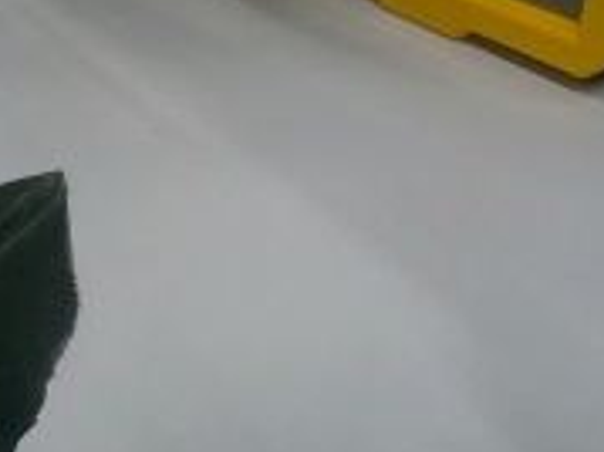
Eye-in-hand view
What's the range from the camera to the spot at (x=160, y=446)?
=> Its depth is about 7.5in.
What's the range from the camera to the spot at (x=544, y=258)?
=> Its depth is about 9.3in.
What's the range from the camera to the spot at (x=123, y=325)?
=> Its depth is about 8.7in.
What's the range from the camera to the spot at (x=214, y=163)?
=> Its depth is about 10.9in.
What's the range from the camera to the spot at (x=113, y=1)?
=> Its depth is about 15.2in.
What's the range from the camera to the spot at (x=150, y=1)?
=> Its depth is about 15.1in.
